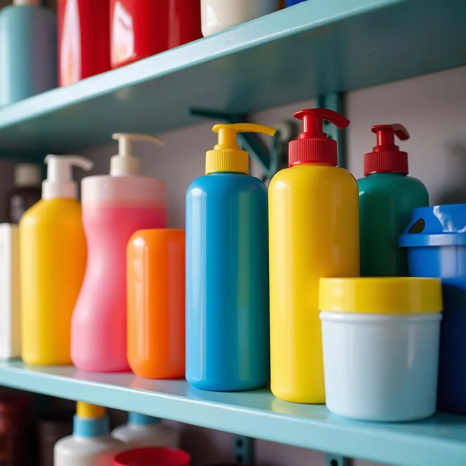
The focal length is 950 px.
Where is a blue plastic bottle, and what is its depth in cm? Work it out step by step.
Location: (227, 270)
Edge pixels: (227, 390), (229, 125)
Span in pixels = sqrt((229 - 227)^2 + (390 - 125)^2) = 265 px
True span: about 21.4 cm
Depth = focal length * true span / span in pixels = 950 * 21.4 / 265 = 76.7 cm
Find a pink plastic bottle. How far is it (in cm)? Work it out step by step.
Location: (108, 256)
Edge pixels: (92, 370), (133, 135)
Span in pixels = sqrt((133 - 92)^2 + (370 - 135)^2) = 239 px
True span: about 22.7 cm
Depth = focal length * true span / span in pixels = 950 * 22.7 / 239 = 90.2 cm
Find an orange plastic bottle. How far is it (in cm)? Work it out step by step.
Location: (156, 303)
Edge pixels: (156, 230), (157, 378)
Span in pixels = sqrt((157 - 156)^2 + (378 - 230)^2) = 148 px
True span: about 13.1 cm
Depth = focal length * true span / span in pixels = 950 * 13.1 / 148 = 84.1 cm
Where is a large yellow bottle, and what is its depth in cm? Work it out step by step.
Location: (308, 253)
Edge pixels: (291, 400), (322, 111)
Span in pixels = sqrt((322 - 291)^2 + (400 - 111)^2) = 291 px
True span: about 21.9 cm
Depth = focal length * true span / span in pixels = 950 * 21.9 / 291 = 71.5 cm
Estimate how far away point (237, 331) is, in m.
0.763
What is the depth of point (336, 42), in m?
0.754
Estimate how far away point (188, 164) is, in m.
1.081
